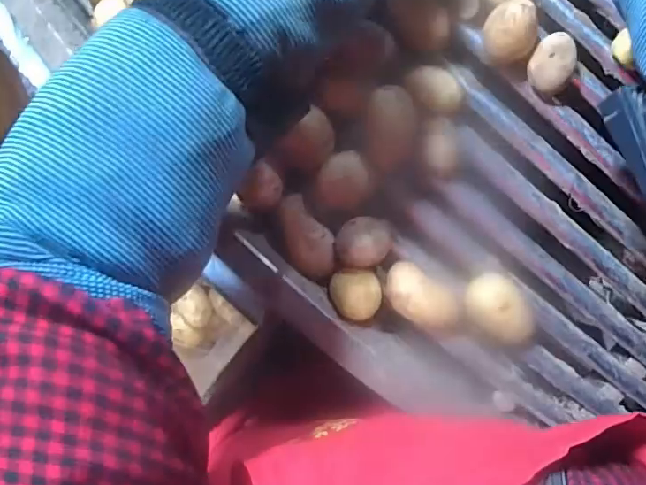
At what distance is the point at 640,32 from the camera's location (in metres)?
0.24

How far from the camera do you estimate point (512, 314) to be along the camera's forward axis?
36.5cm

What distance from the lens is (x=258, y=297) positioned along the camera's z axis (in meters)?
0.41

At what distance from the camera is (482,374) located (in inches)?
16.41
